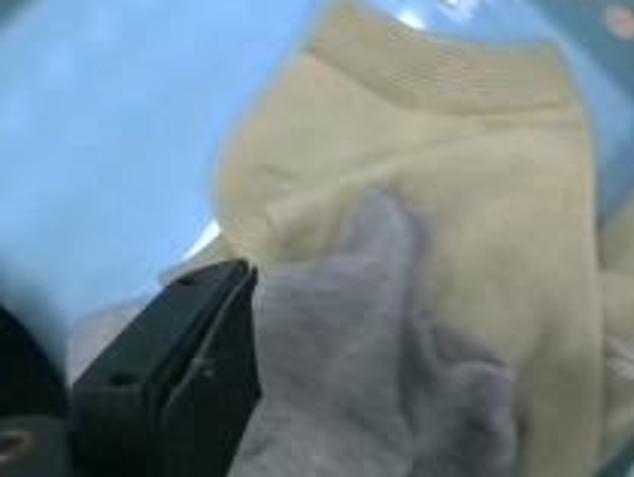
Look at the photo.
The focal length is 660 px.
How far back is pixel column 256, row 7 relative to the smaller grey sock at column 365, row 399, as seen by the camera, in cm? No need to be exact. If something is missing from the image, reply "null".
5 cm
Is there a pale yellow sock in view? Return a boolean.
true
